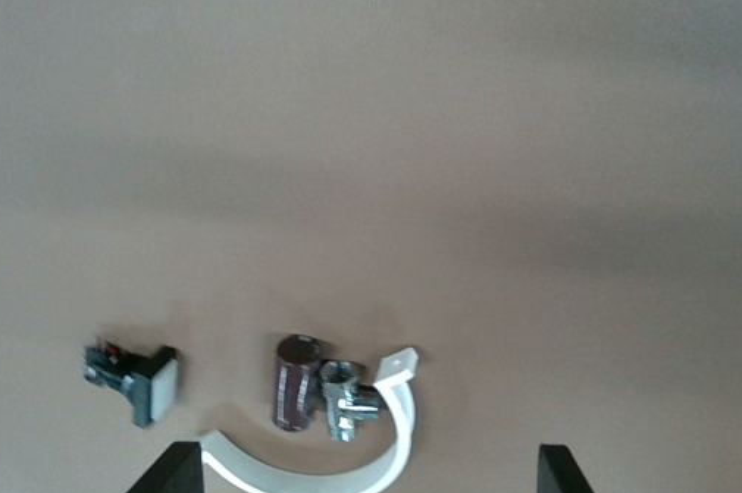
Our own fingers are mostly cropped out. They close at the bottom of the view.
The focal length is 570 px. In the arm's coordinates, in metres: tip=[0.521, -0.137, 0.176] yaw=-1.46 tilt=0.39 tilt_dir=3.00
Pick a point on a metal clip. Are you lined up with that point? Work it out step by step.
Metal clip: pixel (343, 391)
Going straight down, the gripper lands at: (419, 224)
Gap right in the image ≈ -0.050 m
Gap up in the image ≈ -0.112 m
Image right, in the arm's axes = (cos(yaw), sin(yaw)) = (cos(-1.46), sin(-1.46)) = (0.111, -0.994)
Image up, in the arm's axes = (-sin(yaw), cos(yaw)) = (0.994, 0.111)
Move = gap right · image right + gap up · image up = -0.050 · (0.111, -0.994) + (-0.112) · (0.994, 0.111) = (-0.117, 0.037) m
Goal = tip + move = (0.521, -0.137) + (-0.117, 0.037) = (0.404, -0.100) m
Distance to move = √((-0.117)² + 0.037²) = 0.123 m
Lined up (within 0.02 m)? 0.123 ≥ 0.02, so no
